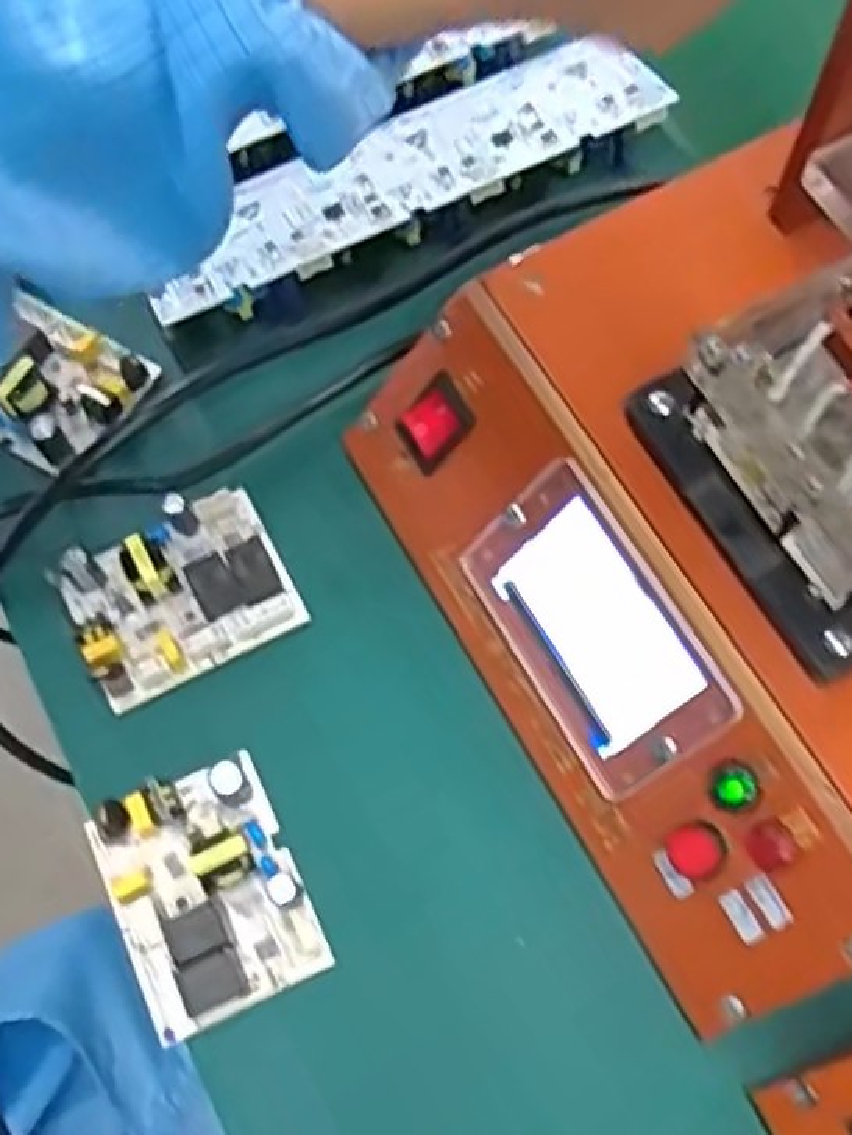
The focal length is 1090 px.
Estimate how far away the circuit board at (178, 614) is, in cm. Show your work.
Endpoints: (76, 647), (276, 547)
Actual span: about 8.4 cm
Apparent span = sqrt((276 - 76)^2 + (647 - 547)^2) = 224 px
Depth = focal length * actual span / apparent span = 1090 * 8.4 / 224 = 40.9 cm
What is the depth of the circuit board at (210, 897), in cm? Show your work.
Endpoints: (149, 780), (244, 1010)
Actual span: about 8.4 cm
Apparent span = sqrt((244 - 149)^2 + (1010 - 780)^2) = 249 px
Depth = focal length * actual span / apparent span = 1090 * 8.4 / 249 = 36.8 cm
